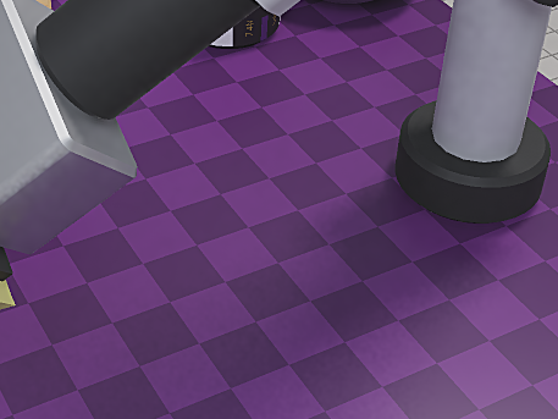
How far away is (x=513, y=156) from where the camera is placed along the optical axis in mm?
677

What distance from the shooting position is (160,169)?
0.706 metres

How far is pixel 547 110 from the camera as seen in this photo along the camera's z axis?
778 millimetres

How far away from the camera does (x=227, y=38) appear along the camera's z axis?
805mm

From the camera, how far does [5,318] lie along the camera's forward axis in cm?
60.0

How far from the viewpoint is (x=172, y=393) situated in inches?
22.34

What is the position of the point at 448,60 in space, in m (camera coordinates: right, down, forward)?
(0.097, -0.086, 0.648)

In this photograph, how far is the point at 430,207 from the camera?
2.235ft

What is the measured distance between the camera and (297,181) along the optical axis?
0.704 meters

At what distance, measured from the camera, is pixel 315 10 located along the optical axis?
867mm
